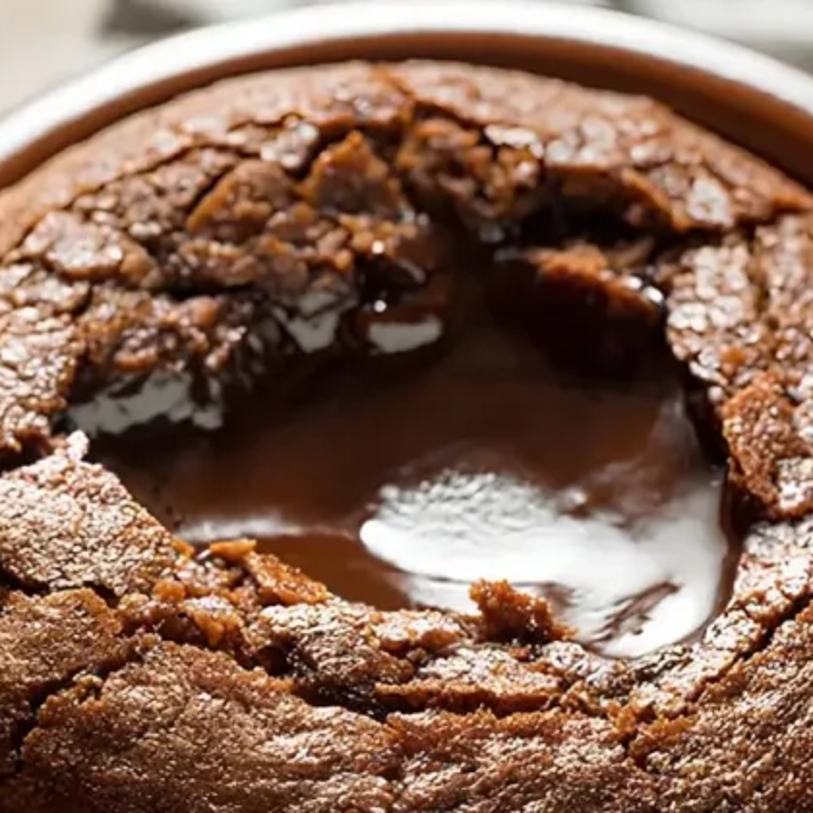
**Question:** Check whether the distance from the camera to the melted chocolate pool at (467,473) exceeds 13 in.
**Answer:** No

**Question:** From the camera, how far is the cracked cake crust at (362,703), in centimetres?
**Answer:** 20.8 cm

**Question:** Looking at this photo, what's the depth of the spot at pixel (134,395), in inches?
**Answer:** 8.8 in

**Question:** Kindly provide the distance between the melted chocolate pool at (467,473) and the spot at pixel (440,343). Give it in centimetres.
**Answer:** 1.0 cm

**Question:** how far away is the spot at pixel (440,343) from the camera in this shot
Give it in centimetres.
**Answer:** 23.1 cm

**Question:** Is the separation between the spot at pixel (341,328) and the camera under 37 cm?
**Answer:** Yes

